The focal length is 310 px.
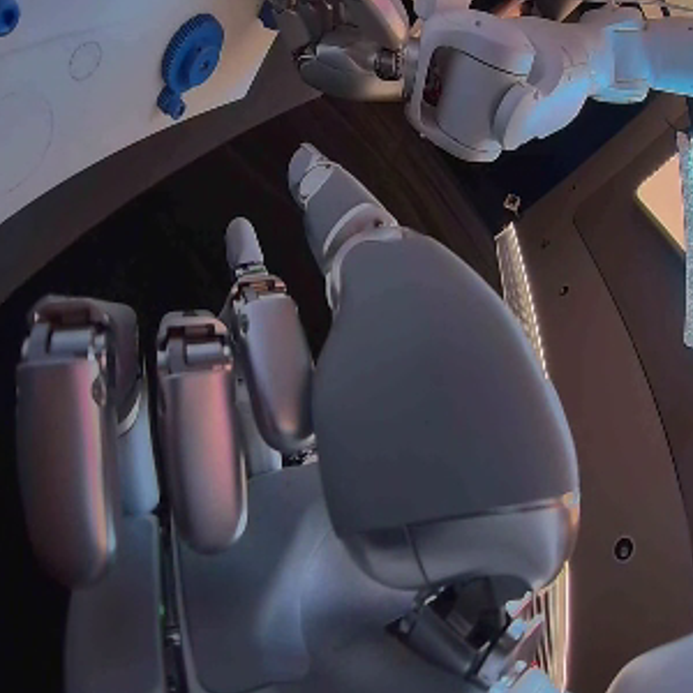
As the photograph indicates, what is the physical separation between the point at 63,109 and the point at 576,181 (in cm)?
308.2

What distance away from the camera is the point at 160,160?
0.926 ft

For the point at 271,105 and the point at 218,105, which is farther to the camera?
the point at 271,105

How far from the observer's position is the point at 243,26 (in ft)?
0.724

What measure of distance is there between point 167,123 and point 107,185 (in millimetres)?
78

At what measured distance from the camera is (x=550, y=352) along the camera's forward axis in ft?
5.382

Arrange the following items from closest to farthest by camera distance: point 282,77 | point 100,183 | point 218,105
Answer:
point 100,183 < point 218,105 < point 282,77

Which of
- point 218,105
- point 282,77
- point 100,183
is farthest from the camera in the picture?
point 282,77

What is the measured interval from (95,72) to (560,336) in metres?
2.097

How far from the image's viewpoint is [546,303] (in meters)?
1.845

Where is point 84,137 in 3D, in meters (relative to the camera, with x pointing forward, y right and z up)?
(0.152, -0.192, 0.114)

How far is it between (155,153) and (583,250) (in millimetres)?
2400

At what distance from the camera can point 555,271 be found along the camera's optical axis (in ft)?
6.224

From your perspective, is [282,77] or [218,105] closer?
[218,105]

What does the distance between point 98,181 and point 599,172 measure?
302.6cm

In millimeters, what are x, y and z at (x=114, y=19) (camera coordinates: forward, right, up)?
(105, -136, 147)

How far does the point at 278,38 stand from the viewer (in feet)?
0.985

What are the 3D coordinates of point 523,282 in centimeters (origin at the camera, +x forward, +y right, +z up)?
(211.8, 133.8, 34.2)

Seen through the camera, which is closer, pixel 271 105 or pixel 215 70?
pixel 215 70

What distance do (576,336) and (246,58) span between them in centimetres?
193.8

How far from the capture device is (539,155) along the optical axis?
7.180 ft

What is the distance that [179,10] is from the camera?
143 millimetres

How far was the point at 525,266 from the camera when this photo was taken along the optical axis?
2.165 metres
